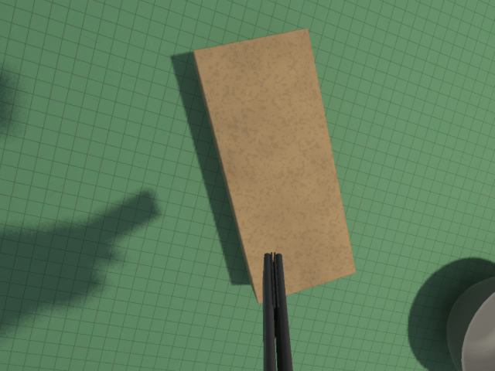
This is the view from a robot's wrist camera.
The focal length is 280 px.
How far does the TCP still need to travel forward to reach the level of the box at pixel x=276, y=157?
11.8cm
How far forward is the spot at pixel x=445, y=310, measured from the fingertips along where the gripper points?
10.9cm
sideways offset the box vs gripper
right: 0.9cm
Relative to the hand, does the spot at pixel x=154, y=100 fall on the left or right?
left
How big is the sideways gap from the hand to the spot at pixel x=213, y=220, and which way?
left: 4.9cm
